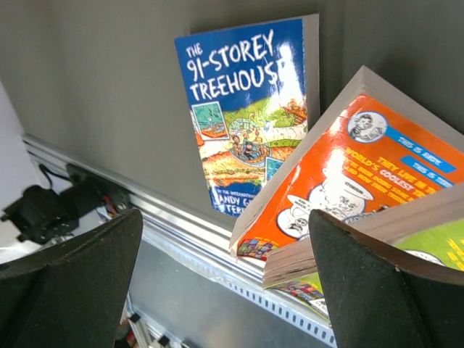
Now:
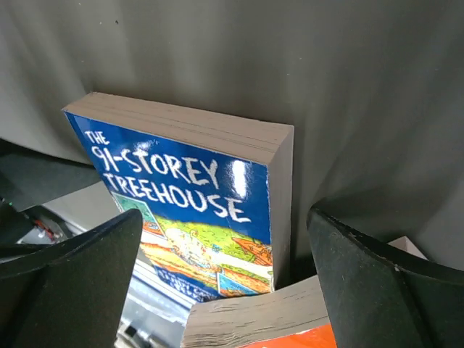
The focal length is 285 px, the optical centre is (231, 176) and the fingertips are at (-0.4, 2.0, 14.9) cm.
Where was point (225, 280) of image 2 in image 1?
[272, 163]
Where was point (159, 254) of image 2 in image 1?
[218, 165]
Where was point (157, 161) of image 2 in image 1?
[234, 51]
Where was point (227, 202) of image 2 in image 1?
[277, 65]
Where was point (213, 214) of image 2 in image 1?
[267, 84]
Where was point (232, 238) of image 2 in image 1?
[279, 105]
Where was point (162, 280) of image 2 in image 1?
[216, 207]
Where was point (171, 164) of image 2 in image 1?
[243, 49]
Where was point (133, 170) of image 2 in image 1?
[215, 70]
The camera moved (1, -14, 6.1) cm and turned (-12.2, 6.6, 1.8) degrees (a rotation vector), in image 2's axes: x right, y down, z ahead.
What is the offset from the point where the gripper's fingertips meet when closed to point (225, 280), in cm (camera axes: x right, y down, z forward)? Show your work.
Match in image 1: (272, 163)
Lens distortion: small
Corrected for the turn = (272, 163) rotated by (12.2, -6.6, -1.8) degrees = (238, 100)
Shift in y = 100 − 280 = -180 px
Pixels from centre = 100 − 176 = -76 px
Depth = (focal length × move down − pixels from centre × move ahead) ÷ shift = (285 × (-14) − (-76) × 6.1) ÷ (-180) = (-3990 − (-463.6)) ÷ (-180) = -3526.4 ÷ (-180) = 19.6 cm
Right of the camera = (x − centre x) × depth ÷ focal length = (225 − 231) × 19.6 ÷ 285 = -0.4 cm
Down from the camera = (y − centre y) × depth ÷ focal length = (280 − 176) × 19.6 ÷ 285 = 7.2 cm
From the fingertips = (right, down, depth) − fingertips = (-0.4, 7.2, 19.6) − (-0.4, 2.0, 14.9) = (0.0, 5.2, 4.7) cm
Is that point where the fingertips would close? no
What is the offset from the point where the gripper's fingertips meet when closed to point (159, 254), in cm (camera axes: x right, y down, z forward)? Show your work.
Match in image 1: (218, 165)
Lens distortion: small
Corrected for the turn = (218, 165) rotated by (12.2, -6.6, -1.8) degrees = (182, 103)
Shift in y = 103 − 254 = -151 px
Pixels from centre = 103 − 176 = -73 px
Depth = (focal length × move down − pixels from centre × move ahead) ÷ shift = (285 × (-14) − (-73) × 6.1) ÷ (-151) = (-3990 − (-445.3)) ÷ (-151) = -3544.7 ÷ (-151) = 23.5 cm
Right of the camera = (x − centre x) × depth ÷ focal length = (159 − 231) × 23.5 ÷ 285 = -5.9 cm
Down from the camera = (y − centre y) × depth ÷ focal length = (254 − 176) × 23.5 ÷ 285 = 6.4 cm
From the fingertips = (right, down, depth) − fingertips = (-5.9, 6.4, 23.5) − (-0.4, 2.0, 14.9) = (-5.5, 4.4, 8.6) cm
Is that point where the fingertips would close? no
